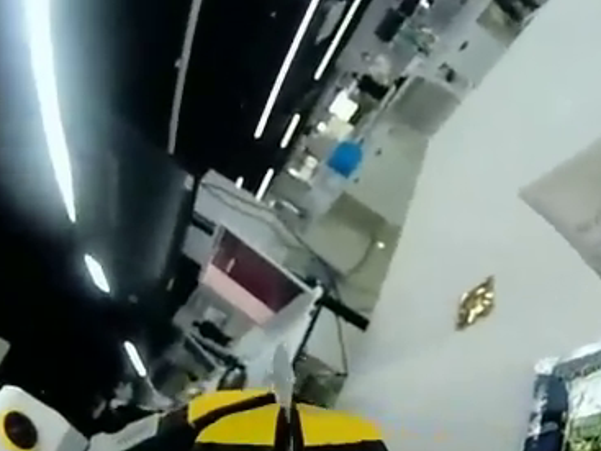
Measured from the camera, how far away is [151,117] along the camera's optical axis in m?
3.113

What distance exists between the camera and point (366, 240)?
3723mm

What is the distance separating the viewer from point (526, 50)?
67.0cm

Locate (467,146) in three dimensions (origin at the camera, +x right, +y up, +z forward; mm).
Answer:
(407, 198, 766)

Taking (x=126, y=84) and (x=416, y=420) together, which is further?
(x=126, y=84)

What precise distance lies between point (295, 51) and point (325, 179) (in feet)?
7.017

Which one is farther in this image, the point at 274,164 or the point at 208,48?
the point at 274,164

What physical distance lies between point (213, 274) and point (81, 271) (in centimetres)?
297.5

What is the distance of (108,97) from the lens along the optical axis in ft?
8.051

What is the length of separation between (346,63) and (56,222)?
4.240 m

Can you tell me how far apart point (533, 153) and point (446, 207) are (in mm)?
257

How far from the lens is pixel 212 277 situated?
0.888 meters

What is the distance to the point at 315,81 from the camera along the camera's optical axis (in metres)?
4.971

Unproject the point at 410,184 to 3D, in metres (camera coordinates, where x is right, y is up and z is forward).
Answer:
(0.893, 0.343, 2.729)

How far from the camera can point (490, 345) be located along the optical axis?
32.7 cm

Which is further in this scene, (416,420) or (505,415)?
(416,420)

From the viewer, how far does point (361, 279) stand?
3.524 metres

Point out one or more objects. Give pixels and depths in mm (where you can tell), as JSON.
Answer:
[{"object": "sachet", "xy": [285, 338]}, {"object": "white table", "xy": [539, 56], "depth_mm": 581}]
